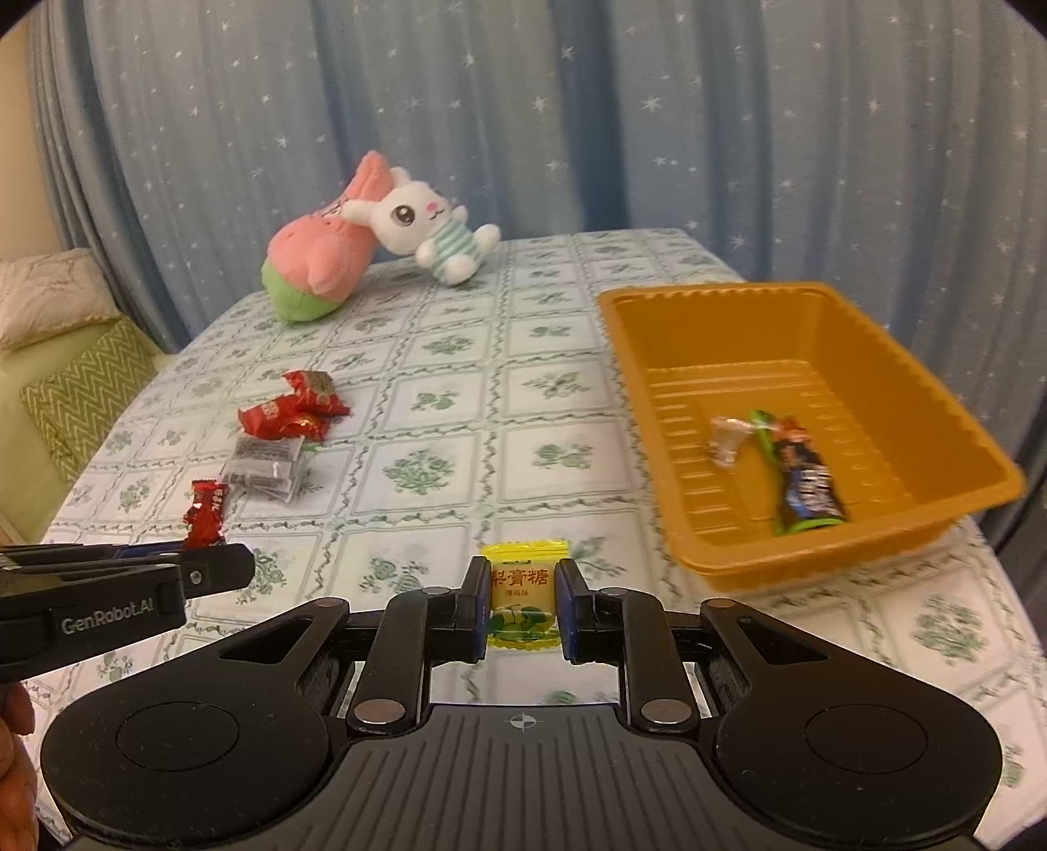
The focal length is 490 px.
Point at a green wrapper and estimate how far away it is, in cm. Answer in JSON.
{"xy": [763, 426], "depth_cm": 30.4}
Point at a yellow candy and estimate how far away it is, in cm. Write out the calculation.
Location: (524, 593)
Edges: (525, 541), (532, 650)
Size in pixels = √((532 - 525)² + (650 - 541)²) = 109 px
Real size ≈ 3.1 cm
Distance = focal length · real size / size in pixels = 490 · 3.1 / 109 = 13.9 cm
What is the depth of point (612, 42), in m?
0.596
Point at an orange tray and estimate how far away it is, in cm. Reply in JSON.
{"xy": [812, 341], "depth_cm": 37.6}
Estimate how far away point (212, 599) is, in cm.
27.2
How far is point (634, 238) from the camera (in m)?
0.709
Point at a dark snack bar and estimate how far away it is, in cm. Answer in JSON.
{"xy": [809, 488], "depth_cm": 25.4}
